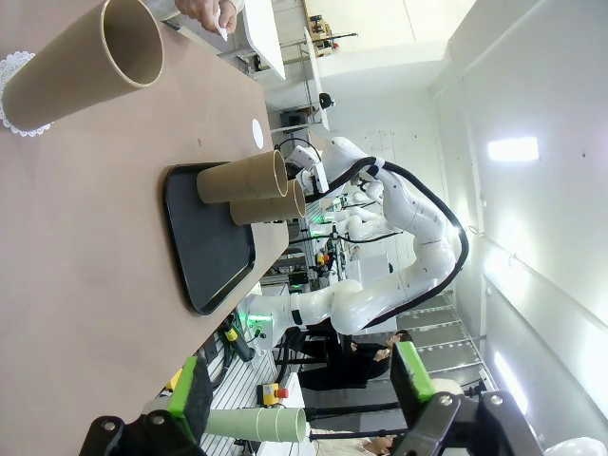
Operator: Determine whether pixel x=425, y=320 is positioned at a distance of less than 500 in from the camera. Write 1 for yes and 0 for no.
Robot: 1
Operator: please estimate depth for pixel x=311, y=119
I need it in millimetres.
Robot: 4604 mm.
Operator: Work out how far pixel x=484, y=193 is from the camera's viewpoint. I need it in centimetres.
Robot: 370 cm.
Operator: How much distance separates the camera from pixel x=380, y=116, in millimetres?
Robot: 5102 mm.
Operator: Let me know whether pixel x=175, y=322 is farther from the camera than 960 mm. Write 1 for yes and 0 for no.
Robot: 0
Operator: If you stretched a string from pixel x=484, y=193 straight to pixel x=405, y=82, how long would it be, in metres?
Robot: 1.99 m.
